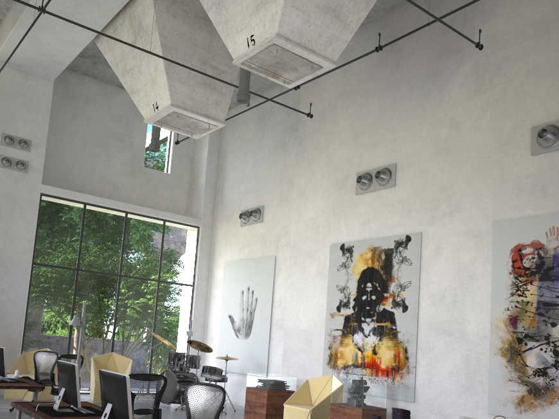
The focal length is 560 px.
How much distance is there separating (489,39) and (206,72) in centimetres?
507

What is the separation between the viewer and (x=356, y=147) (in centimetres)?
1206

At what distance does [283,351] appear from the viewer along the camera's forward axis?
12.5 metres

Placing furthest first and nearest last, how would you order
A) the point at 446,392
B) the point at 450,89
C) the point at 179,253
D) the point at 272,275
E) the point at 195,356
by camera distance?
the point at 179,253, the point at 272,275, the point at 195,356, the point at 450,89, the point at 446,392

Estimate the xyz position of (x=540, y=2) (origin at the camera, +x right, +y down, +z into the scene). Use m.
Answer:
(4.11, -3.23, 9.46)

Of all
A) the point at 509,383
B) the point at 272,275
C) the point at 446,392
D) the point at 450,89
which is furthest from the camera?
the point at 272,275

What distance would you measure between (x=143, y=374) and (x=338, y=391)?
37713 mm

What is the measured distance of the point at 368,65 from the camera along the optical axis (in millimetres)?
12319

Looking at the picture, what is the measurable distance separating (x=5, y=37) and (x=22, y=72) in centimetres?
130

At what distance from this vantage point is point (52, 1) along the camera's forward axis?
11236 millimetres

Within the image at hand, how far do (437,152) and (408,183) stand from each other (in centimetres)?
78

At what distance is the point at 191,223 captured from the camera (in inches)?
645

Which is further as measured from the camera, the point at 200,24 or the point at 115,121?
the point at 115,121

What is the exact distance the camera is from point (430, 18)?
11.2 m

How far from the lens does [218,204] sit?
16.9 meters

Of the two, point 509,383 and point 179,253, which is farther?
point 179,253

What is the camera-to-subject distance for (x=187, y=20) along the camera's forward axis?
11.0m

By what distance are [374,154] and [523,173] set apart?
10.7ft

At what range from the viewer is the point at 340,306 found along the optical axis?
449 inches

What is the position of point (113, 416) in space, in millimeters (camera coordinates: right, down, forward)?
(-1563, 1934, 5089)

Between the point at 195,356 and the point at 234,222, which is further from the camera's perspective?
the point at 234,222

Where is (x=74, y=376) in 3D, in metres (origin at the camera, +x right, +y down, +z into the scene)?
(-2.24, 1.82, 5.97)

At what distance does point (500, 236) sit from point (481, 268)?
59cm
